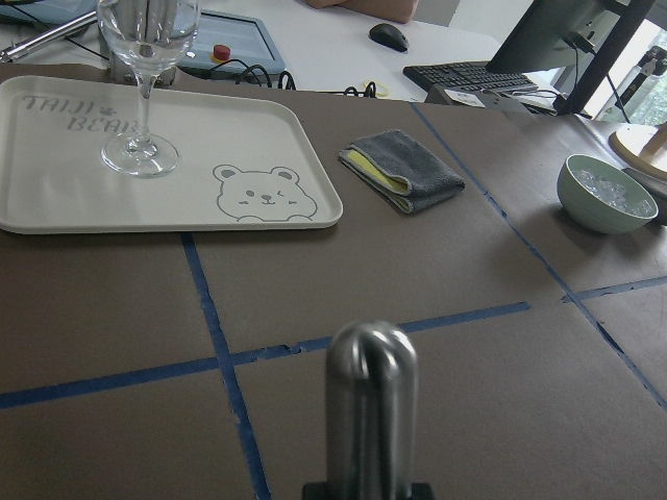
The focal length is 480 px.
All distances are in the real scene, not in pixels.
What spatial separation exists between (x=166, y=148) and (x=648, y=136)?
99.3cm

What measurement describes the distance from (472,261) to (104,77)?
45.6 cm

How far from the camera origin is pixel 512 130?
2.685 feet

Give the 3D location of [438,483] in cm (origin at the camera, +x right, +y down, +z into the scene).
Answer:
(7.1, 15.8, 33.0)

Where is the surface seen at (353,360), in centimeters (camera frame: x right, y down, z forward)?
(0.4, 2.5, 11.0)

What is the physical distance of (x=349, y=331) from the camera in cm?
12.1

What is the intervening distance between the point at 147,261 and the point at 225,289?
6.5 cm

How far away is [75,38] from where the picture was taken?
2.557 feet

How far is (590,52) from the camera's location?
1038 millimetres

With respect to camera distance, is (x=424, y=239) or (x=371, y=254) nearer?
(x=371, y=254)

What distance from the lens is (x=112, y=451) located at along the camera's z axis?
28.0cm

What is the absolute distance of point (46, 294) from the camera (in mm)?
337

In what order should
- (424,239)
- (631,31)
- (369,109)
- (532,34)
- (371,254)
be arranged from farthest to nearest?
(631,31), (532,34), (369,109), (424,239), (371,254)

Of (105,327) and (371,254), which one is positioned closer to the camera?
(105,327)

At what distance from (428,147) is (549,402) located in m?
0.386

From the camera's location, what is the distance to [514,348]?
0.448 m

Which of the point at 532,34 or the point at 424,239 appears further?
the point at 532,34

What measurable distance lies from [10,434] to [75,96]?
14.31 inches

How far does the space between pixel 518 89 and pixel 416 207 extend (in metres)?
0.900

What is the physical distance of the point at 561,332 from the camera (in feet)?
1.592

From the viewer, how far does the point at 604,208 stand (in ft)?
1.985

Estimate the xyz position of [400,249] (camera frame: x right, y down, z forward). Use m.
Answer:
(0.068, -0.004, 0.496)

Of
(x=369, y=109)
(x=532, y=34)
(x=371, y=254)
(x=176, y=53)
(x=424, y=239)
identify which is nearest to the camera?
(x=176, y=53)
